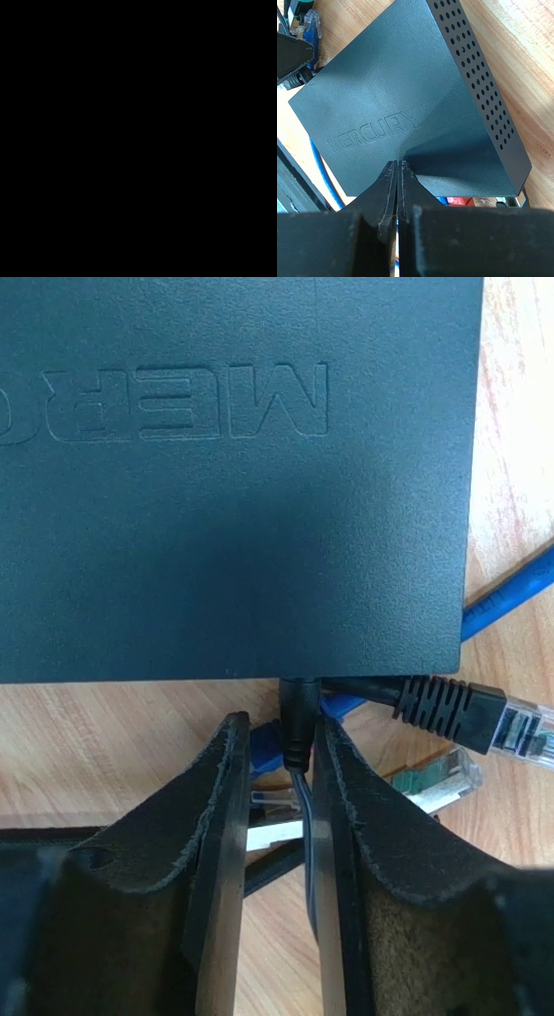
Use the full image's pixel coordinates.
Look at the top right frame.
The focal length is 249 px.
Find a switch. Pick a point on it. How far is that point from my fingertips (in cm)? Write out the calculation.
Where the fingertips would meet: pixel (397, 166), depth ≈ 14.9 cm
Switch: pixel (409, 98), depth ≈ 12.0 cm
Ahead = object depth − fingertip depth = 12.0 − 14.9 = -2.9 cm
Right of the fingertips ≈ 0.6 cm
Down from the fingertips ≈ -3.6 cm
Straight-line distance = √(ahead² + right² + down²) = √((-2.9)² + 0.6² + (-3.6)²) = 4.7 cm
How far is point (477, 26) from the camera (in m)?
0.119
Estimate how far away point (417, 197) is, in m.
0.088
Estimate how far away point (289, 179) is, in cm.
37.0
